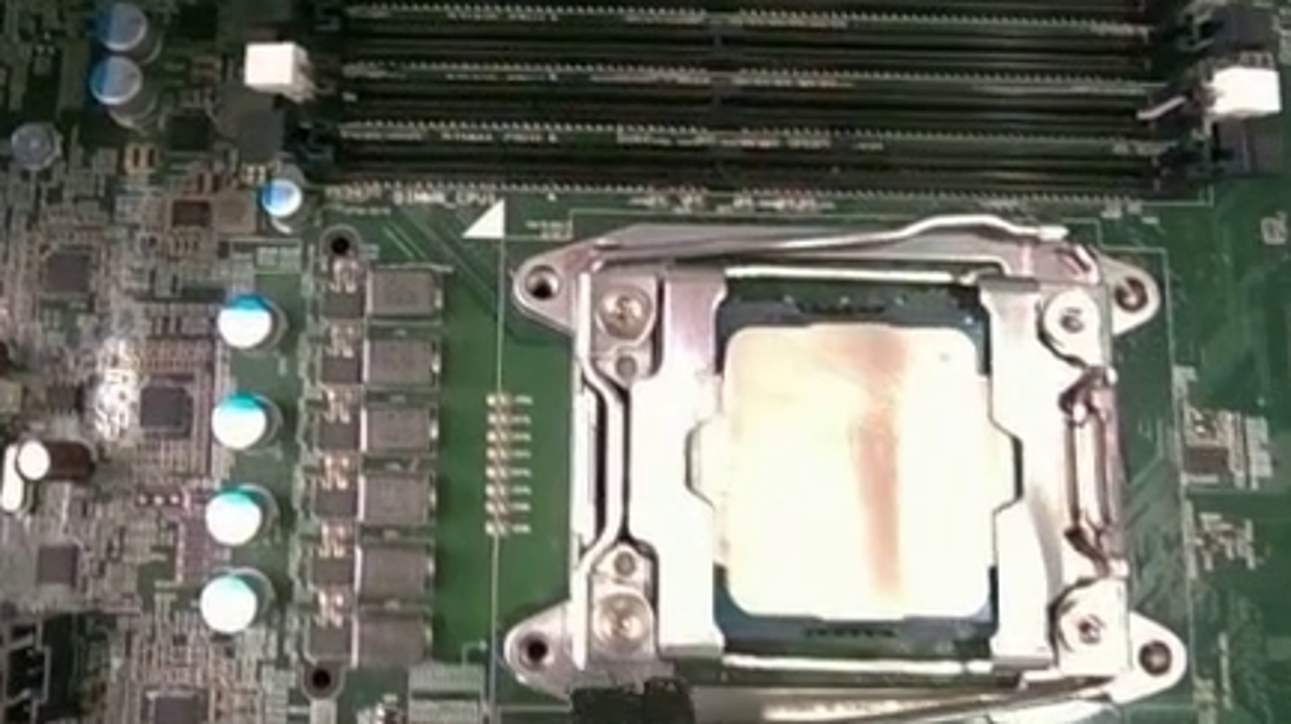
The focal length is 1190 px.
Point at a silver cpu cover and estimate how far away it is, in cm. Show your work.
Pixel: (884, 457)
Opposite edges: (574, 487), (1120, 471)
Size in the image = √((1120 - 574)² + (487 - 471)²) = 546 px
Actual size ≈ 8.3 cm
Distance from the camera = focal length · actual size / size in the image = 1190 · 8.3 / 546 = 18.1 cm
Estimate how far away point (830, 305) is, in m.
0.185
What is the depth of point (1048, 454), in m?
0.178
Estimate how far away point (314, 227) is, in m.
0.187
